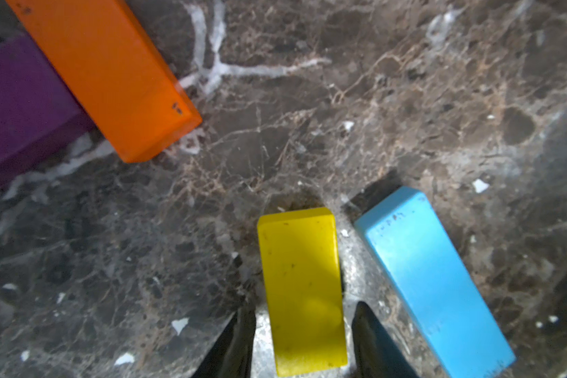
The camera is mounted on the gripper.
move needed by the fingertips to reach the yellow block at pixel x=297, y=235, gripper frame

Left: 0.001 m, up: 0.031 m and forward: 0.008 m

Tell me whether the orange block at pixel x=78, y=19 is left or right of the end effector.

Left

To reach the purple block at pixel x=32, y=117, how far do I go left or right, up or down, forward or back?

Left: 0.090 m, up: 0.071 m and forward: 0.016 m

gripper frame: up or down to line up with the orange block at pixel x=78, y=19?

Up

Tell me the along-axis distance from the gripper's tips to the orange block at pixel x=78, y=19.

Approximately 0.028 m

